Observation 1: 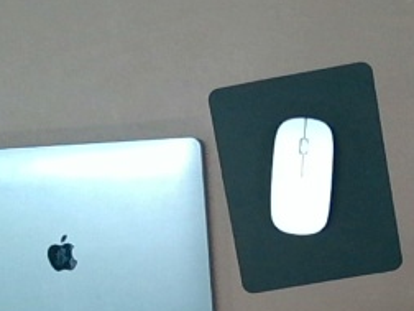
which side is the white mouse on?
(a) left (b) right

(b)

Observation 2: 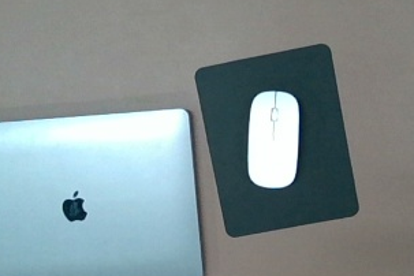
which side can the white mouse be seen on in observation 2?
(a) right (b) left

(a)

